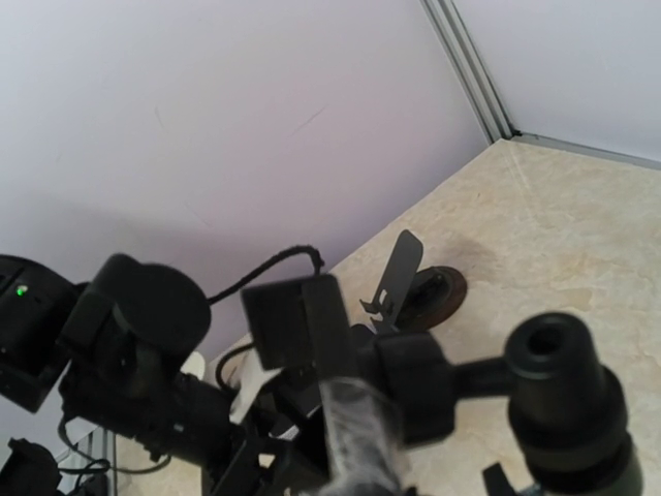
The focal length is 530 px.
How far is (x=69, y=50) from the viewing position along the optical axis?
0.572 metres

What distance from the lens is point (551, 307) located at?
455 millimetres

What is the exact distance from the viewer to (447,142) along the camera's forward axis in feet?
2.598

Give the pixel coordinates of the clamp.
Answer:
[310, 320]

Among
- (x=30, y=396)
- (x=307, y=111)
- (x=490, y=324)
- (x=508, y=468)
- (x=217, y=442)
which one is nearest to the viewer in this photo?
(x=30, y=396)

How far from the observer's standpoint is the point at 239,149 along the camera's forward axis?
68.3 centimetres

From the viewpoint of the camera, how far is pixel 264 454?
32.7 centimetres

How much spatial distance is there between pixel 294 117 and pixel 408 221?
0.210 meters

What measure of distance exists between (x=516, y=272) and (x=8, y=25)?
635 mm

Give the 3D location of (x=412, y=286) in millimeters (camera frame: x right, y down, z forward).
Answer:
(95, 41, 567)

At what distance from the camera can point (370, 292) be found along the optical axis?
0.631 m

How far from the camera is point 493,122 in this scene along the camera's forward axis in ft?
2.579

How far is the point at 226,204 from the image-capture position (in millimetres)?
699

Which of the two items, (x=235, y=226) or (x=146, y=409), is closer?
(x=146, y=409)

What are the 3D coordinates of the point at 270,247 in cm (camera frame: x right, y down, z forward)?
(-7.8, -0.1, 73.9)

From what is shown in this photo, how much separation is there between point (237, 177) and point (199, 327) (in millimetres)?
432

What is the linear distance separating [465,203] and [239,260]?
0.317 meters

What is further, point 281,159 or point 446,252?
point 281,159
